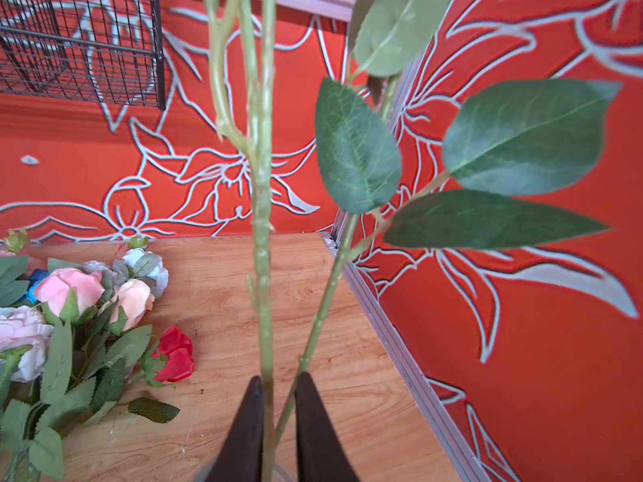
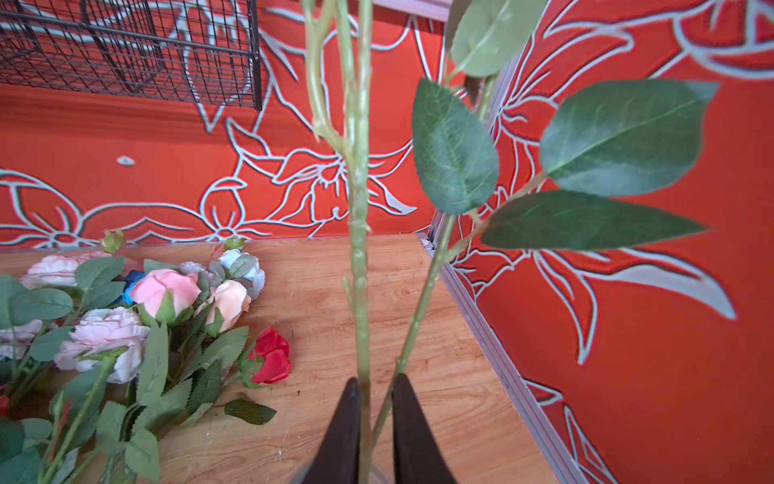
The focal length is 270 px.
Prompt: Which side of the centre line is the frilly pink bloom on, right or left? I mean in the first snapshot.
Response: Left.

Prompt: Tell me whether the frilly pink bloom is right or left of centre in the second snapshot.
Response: Left.

